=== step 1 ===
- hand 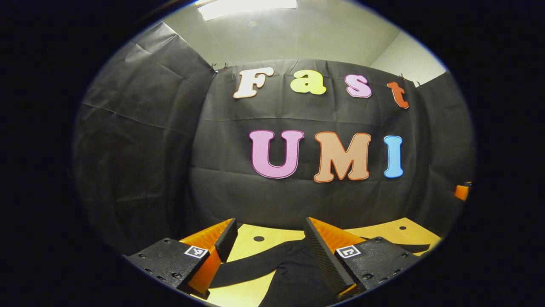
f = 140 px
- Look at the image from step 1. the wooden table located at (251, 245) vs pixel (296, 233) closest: The wooden table located at (251, 245).
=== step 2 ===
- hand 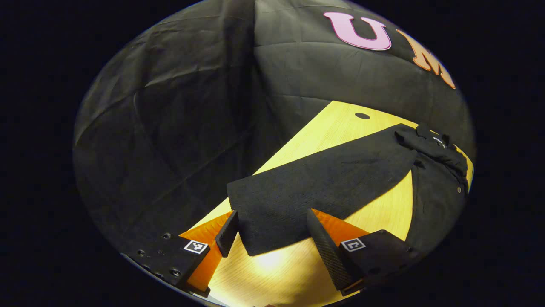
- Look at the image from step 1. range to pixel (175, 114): 61 cm.
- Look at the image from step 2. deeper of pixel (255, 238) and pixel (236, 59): Pixel (236, 59).
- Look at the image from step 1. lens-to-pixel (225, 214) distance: 72 cm.
